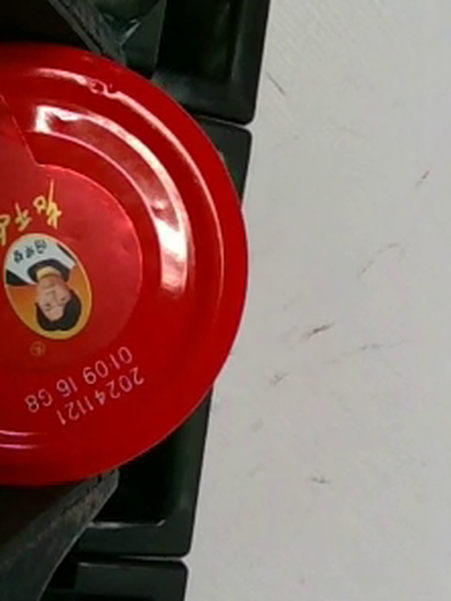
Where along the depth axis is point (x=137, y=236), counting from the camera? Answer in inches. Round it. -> 5 inches
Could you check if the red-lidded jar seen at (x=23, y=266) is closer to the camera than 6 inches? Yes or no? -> yes
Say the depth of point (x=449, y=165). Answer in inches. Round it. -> 13 inches
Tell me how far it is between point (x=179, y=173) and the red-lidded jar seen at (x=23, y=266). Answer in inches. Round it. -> 1 inch
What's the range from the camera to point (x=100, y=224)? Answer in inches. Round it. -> 4 inches
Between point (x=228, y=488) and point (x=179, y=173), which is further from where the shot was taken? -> point (x=228, y=488)
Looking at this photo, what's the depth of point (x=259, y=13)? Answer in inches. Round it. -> 9 inches
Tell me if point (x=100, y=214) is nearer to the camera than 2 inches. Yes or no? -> no
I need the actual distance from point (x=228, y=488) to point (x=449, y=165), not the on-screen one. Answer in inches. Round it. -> 6 inches
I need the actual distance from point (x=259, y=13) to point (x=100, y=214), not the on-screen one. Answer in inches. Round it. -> 5 inches
